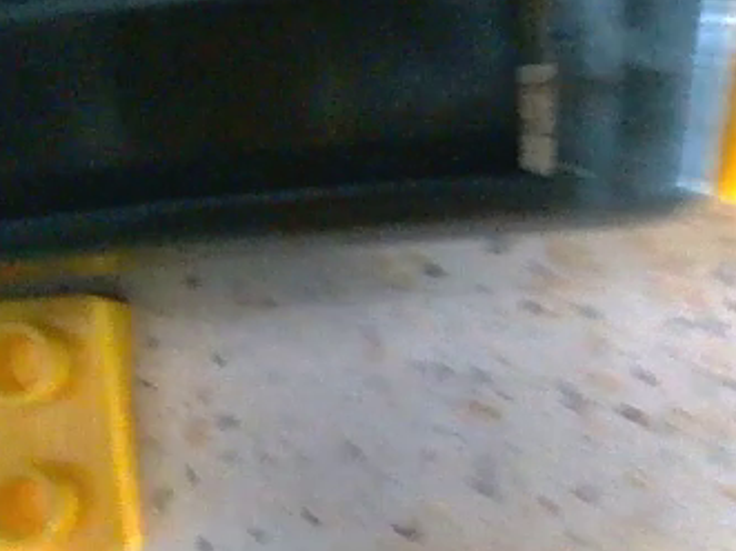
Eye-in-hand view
Input: how much deeper in the frame is the point at <361, 445> than the point at <492, 187>
Tell me briefly.
Output: The point at <361, 445> is farther by 31 millimetres.
Input: Let me know the depth of the point at <521, 401>. Tell me briefly.
Output: The point at <521, 401> sits about 105 millimetres away.
Input: The point at <45, 165> or the point at <479, 281>: which one is farther away from the camera? Tell me briefly.
Output: The more distant is the point at <479, 281>.
Input: What's the 3D distance the point at <361, 445> to the point at <214, 245>? Tell me briefly.
Output: Roughly 37 millimetres.
